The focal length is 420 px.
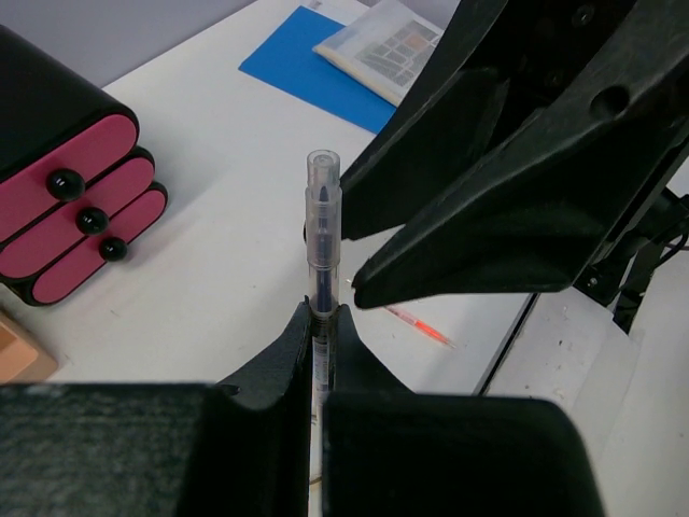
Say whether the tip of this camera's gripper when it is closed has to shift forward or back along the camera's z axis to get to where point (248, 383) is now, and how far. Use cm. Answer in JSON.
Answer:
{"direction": "back", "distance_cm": 7.1}

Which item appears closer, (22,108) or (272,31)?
(22,108)

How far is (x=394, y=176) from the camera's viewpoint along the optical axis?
13.6 centimetres

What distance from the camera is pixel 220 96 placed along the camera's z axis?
67.2cm

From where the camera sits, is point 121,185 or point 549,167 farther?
point 121,185

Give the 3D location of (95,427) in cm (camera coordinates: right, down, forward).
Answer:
(-1.9, 1.3, 3.2)

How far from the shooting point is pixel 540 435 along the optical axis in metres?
0.031

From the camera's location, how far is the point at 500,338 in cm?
51.9

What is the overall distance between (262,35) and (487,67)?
746mm

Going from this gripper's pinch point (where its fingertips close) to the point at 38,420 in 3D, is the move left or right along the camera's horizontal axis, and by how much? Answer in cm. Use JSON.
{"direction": "left", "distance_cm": 1.7}

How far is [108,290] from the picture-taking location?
0.496 metres

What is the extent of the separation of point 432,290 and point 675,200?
0.489 m

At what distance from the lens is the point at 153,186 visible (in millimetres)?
506

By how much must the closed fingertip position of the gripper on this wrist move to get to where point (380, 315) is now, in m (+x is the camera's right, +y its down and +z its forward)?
(0.052, 0.048, 0.370)

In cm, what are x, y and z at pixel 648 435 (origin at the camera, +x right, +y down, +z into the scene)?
(36.6, 20.9, 49.9)

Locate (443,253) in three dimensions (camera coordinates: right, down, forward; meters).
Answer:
(0.029, -0.002, 0.121)

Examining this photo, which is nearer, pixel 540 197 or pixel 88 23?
pixel 540 197

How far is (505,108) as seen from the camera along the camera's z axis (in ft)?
0.468

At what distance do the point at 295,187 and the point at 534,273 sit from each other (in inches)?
19.24

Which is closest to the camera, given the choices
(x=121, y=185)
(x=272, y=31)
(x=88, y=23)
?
(x=121, y=185)

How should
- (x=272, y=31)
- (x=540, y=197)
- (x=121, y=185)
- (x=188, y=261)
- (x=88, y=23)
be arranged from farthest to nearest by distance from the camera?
(x=272, y=31) > (x=88, y=23) > (x=188, y=261) > (x=121, y=185) > (x=540, y=197)

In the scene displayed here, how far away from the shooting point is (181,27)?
71.4 centimetres

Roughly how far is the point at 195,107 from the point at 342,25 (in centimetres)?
32.6

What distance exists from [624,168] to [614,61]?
0.033 m

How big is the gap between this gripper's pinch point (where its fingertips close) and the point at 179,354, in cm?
37.5

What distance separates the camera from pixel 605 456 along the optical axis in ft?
1.579

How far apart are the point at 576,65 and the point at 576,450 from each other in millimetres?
131
